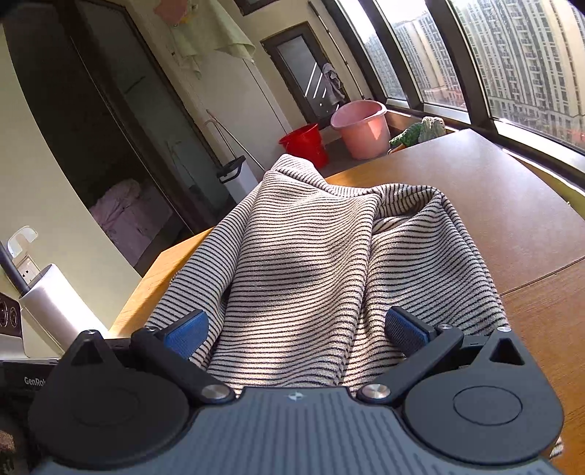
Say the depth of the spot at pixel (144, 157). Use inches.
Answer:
52.3 inches
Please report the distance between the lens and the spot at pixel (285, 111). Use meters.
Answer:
2.162 meters
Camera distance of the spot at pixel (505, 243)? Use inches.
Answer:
5.7 inches
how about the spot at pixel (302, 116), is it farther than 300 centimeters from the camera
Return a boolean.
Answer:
false
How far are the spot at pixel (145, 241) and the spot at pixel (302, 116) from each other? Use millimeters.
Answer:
1671 millimeters
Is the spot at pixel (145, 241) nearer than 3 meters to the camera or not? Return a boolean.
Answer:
true
